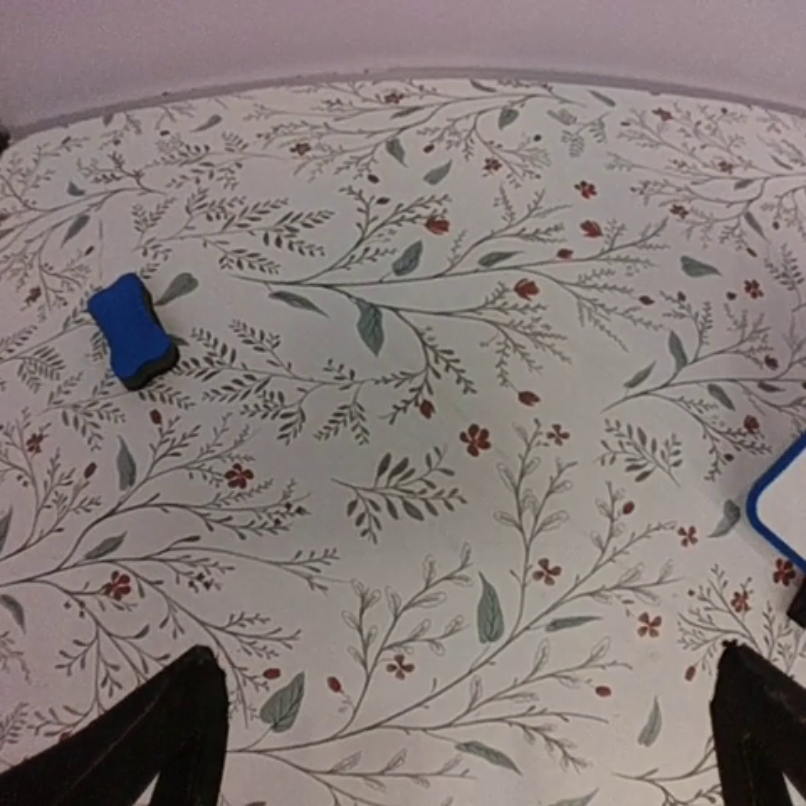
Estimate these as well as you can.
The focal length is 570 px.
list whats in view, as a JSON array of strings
["eraser", "white board", "floral-patterned surface", "gripper fingers"]
Forward gap along the approach axis between gripper tips and the blue eraser seen at (x=133, y=329)?
about 21.6 cm
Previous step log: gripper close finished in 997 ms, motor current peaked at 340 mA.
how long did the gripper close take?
The gripper close took 997 ms.
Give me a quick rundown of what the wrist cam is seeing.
A light surface with a floral print of grey-green leaves and small red flowers fills most of the view, with a plain pale area behind it. A blue and dark grey eraser lies on the left, and a white board with a blue rim is partly cut off at the right edge. Dark gripper fingers show in the two bottom corners.
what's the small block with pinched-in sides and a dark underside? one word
Eraser
